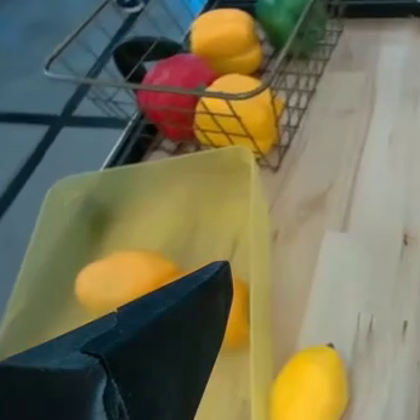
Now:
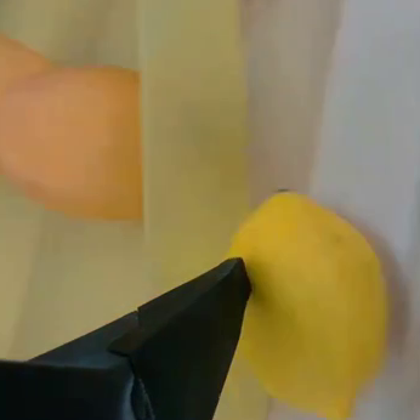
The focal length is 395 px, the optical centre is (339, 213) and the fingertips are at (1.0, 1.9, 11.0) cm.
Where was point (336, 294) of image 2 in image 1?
[328, 395]
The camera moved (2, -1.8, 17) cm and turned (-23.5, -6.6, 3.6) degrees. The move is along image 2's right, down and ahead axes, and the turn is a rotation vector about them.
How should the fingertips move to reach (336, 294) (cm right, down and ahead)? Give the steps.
In image 1: (328, 395)
Lens distortion: small
Without the rotation = (328, 395) rotated by (23.5, 6.6, -3.6) degrees = (379, 221)
Parallax in y = 221 - 294 = -73 px
Pixels from centre = 221 - 213 = 8 px
Depth = (focal length · move down - pixels from centre · move ahead) / parallax = (395 · (-1.8) - 8 · 17) / (-73) = (-711 - 136) / (-73) = -847 / (-73) = 11.6 cm
Right of the camera = (x - centre x) · depth / focal length = (336 - 339) · 11.6 / 395 = -0.1 cm
Down from the camera = (y - centre y) · depth / focal length = (294 - 213) · 11.6 / 395 = 2.4 cm
Offset = (right, down, depth) - fingertips = (-0.1, 2.4, 11.6) - (1.0, 1.9, 11.0) = (-1.1, 0.5, 0.6) cm
Between the fingers? yes
